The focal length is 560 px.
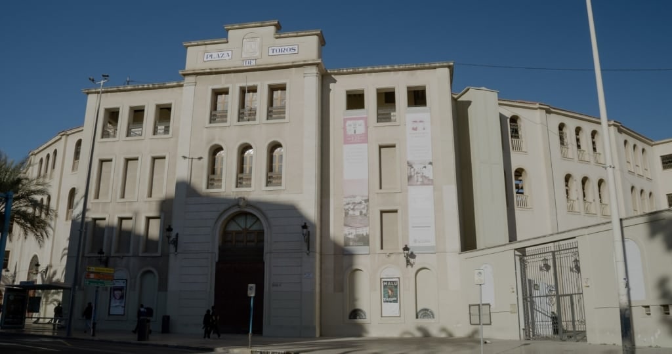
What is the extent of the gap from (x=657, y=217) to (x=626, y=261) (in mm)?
1714

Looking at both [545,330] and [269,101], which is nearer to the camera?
[545,330]

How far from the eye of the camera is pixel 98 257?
3034cm

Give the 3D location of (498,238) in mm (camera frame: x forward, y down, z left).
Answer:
(28453, 3125, -8273)

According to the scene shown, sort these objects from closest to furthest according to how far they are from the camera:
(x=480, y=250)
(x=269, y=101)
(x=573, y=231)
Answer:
(x=573, y=231)
(x=480, y=250)
(x=269, y=101)

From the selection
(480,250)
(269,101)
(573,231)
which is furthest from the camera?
(269,101)

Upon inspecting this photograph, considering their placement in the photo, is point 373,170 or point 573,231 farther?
point 373,170

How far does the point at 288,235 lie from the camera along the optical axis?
1083 inches

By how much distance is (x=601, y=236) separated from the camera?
18.6 m

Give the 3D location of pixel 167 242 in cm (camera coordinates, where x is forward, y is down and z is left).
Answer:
(2964, 350, 893)

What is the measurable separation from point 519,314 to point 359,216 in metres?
9.22

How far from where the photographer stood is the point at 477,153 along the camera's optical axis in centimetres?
2977

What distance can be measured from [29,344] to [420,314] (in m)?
16.4

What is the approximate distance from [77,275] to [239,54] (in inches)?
554

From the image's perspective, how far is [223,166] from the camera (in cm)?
2939

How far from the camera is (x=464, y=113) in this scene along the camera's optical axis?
31.5 m

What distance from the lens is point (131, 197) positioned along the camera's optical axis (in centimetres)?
3112

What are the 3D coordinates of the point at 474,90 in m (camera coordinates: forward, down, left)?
(30.72, -4.78, -7.60)

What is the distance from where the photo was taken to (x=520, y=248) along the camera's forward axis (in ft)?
73.4

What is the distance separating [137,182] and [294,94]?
10.1 meters

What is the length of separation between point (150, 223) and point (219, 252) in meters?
4.92

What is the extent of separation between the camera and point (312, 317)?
26.3 metres

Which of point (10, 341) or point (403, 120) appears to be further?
point (403, 120)
